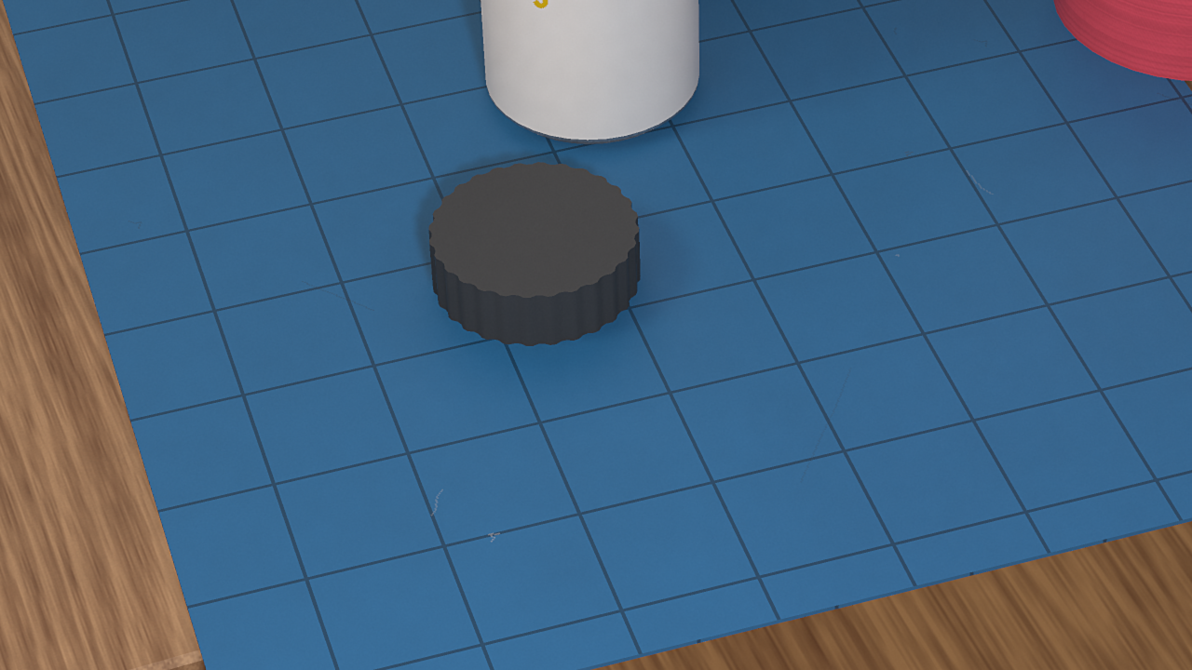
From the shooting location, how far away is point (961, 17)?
109.3 cm

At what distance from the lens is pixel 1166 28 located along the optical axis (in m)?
1.055

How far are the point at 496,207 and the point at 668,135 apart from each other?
0.250 ft

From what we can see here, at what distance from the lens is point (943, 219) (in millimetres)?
1020

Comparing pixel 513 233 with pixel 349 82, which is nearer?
pixel 513 233

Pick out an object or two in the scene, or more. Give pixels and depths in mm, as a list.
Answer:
- cap [535,253]: 985 mm

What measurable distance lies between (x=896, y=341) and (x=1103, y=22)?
15.0cm

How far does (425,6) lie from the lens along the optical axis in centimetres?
110.6

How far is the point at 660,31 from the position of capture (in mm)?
1027

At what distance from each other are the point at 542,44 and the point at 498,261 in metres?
0.078

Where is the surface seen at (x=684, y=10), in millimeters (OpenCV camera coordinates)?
(27, -97, 1033)

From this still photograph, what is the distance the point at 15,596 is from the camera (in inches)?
36.12

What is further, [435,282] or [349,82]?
[349,82]

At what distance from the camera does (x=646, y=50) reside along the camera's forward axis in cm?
102.8

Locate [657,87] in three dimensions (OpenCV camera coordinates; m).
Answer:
(0.019, -0.074, 1.040)

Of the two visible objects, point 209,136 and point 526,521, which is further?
point 209,136

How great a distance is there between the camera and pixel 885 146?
1.046m

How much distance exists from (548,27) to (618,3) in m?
0.023
